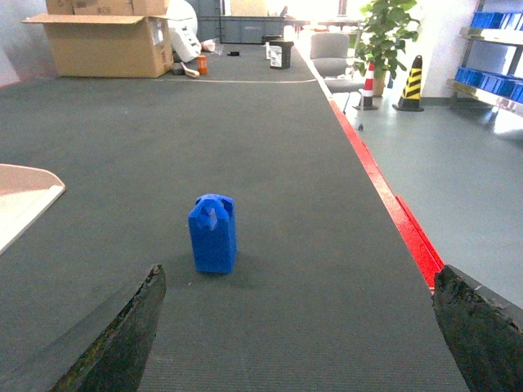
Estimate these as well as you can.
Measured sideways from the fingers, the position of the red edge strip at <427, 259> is twenty centimetres to the right.
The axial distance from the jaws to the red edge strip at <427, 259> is twenty-six centimetres.
